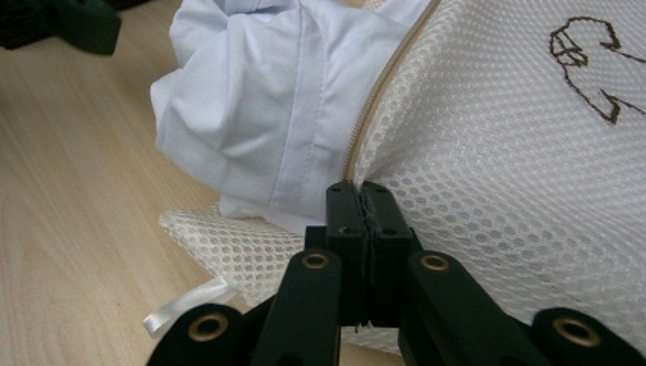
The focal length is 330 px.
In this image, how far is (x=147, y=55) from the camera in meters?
0.271

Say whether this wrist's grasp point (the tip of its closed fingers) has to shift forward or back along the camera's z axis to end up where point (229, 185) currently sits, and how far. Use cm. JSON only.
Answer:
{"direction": "forward", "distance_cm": 2.6}

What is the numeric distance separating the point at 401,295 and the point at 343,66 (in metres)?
0.085

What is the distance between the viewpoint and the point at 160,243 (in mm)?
181

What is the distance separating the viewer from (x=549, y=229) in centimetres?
11.7

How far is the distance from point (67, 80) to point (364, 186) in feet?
0.889

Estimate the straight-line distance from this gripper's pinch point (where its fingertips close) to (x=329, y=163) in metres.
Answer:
0.023

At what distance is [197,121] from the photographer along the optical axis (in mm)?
119

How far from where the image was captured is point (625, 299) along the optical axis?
0.106 m

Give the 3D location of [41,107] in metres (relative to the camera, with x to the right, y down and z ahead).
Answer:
(-0.204, -0.055, 0.239)

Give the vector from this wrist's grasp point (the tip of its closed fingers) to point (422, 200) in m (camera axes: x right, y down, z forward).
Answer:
(0.028, 0.000, 0.010)

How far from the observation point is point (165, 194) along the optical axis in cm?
19.7

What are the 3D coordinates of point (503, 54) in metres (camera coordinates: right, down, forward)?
(0.085, -0.060, 0.154)

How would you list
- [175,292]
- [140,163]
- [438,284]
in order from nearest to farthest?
[438,284] < [175,292] < [140,163]

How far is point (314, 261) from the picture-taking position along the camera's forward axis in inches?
2.83

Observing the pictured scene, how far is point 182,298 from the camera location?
0.156 metres

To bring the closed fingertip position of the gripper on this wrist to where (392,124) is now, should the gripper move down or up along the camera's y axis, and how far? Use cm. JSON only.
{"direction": "up", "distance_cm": 2.6}

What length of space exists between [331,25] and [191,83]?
5.9cm

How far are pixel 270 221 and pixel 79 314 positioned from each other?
0.351 feet

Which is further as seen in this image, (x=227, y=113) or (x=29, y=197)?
(x=29, y=197)

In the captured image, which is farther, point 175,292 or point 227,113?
point 175,292

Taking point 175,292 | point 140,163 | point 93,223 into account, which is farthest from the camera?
point 140,163

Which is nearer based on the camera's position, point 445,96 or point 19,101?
point 445,96

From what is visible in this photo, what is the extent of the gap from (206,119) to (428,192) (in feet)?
0.279

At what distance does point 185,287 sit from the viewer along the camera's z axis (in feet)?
0.549

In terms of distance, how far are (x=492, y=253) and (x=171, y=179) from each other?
0.179 m

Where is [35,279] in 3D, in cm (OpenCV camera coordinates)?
(-14.9, 5.0, 17.0)
